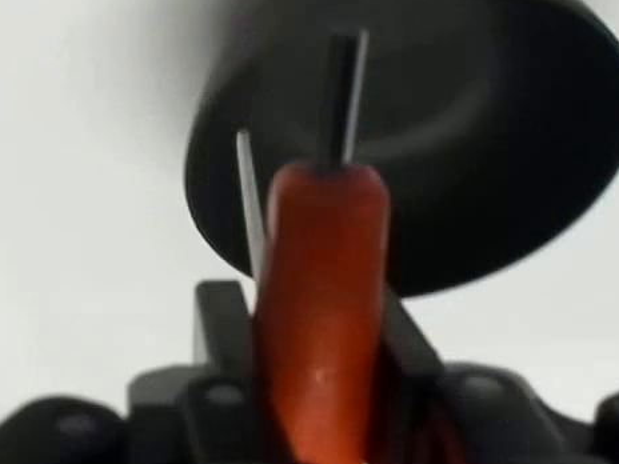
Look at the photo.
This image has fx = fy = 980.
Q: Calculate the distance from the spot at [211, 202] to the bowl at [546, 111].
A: 131 mm
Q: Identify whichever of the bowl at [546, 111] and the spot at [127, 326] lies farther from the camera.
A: the spot at [127, 326]
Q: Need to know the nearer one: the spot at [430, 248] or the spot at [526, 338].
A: the spot at [430, 248]
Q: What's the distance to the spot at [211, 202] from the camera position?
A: 381 mm
